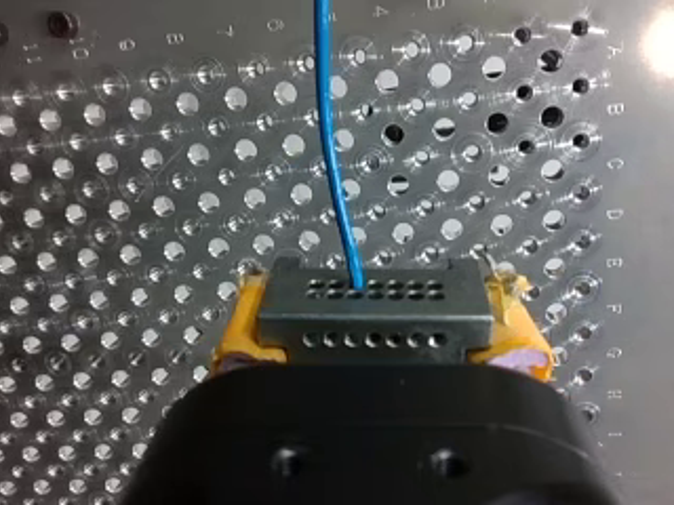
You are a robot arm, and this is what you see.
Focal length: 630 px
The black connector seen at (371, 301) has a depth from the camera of 11.5 centimetres.
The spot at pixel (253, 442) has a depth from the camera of 7.5 centimetres.
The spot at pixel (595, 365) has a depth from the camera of 28.7 centimetres.
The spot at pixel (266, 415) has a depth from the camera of 7.9 centimetres.
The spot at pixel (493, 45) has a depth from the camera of 24.0 centimetres.
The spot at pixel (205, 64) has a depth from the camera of 25.6 centimetres.
